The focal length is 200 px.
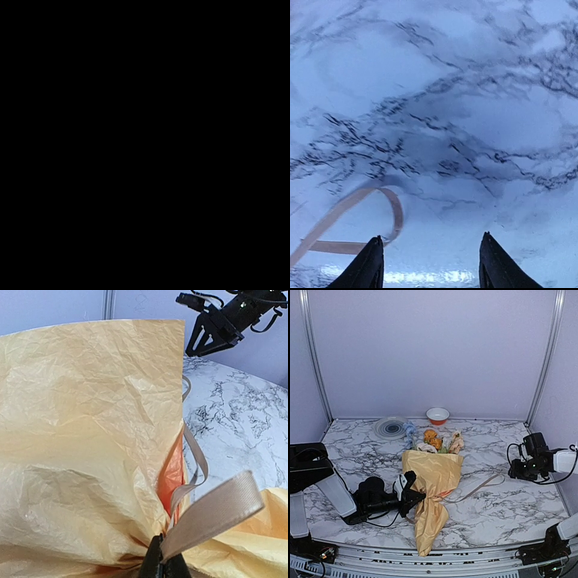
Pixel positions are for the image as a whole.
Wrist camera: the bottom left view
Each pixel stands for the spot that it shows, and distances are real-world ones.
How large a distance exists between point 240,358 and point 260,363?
0.067 m

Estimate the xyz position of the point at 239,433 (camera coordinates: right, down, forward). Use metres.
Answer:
(0.136, -0.002, 0.267)

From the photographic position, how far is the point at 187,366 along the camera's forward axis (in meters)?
0.468

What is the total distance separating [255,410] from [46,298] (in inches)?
25.00

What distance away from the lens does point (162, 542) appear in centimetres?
8.1

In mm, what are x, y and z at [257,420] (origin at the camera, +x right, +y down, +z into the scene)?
(190, -24, 302)

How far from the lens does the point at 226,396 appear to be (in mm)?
358

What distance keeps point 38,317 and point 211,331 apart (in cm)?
49.4

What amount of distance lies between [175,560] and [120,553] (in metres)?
0.037

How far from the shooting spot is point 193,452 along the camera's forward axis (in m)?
0.221

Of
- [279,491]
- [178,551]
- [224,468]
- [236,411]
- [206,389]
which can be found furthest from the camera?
[206,389]

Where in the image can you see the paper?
(74, 410)

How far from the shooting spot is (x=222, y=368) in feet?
1.631

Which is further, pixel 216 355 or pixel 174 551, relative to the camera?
pixel 216 355

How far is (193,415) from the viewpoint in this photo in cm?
29.2

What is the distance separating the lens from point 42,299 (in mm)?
460

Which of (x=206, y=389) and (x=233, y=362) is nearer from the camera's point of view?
(x=206, y=389)

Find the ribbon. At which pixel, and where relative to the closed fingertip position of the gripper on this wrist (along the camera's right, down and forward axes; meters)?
(218,515), offset (0.013, -0.030, -0.036)

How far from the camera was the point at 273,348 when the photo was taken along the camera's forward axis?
0.484 metres
